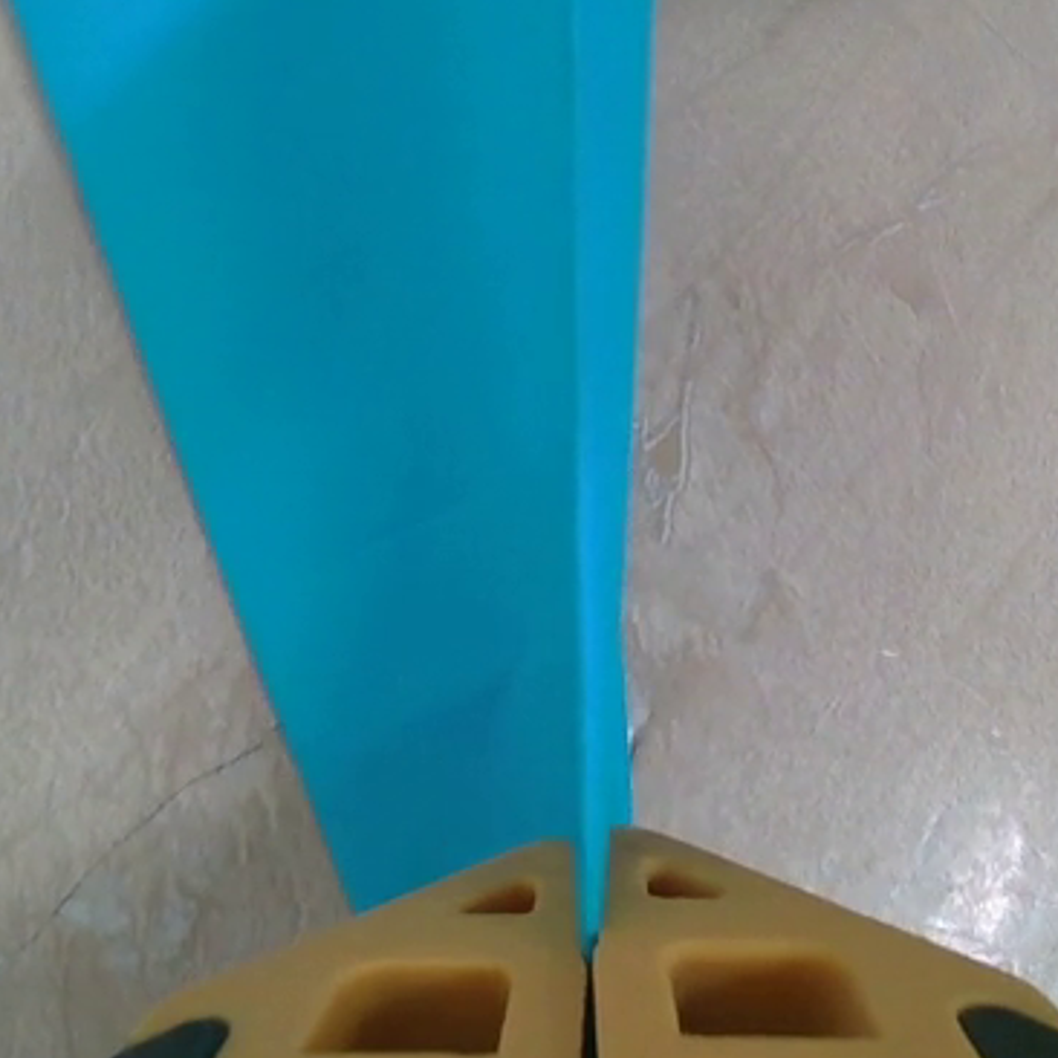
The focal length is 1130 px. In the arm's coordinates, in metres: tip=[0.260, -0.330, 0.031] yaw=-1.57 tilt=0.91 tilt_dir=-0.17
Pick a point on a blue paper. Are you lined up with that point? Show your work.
Blue paper: pixel (333, 21)
Going straight down, the gripper lands at: (550, 894)
Gap right in the image ≈ -0.030 m
Gap up in the image ≈ 0.098 m
Image right, in the arm's axes = (cos(yaw), sin(yaw)) = (cos(-1.57), sin(-1.57)) = (0.001, -1.000)
Image up, in the arm's axes = (-sin(yaw), cos(yaw)) = (1.000, 0.001)
Move = gap right * image right + gap up * image up = -0.030 * (0.001, -1.000) + 0.098 * (1.000, 0.001) = (0.098, 0.030) m
Target = tip + move = (0.260, -0.330) + (0.098, 0.030) = (0.358, -0.300) m
Length of the move = sqrt(0.098^2 + 0.030^2) = 0.102 m
Lined up (within 0.02 m)? 0.102 >= 0.02, so no
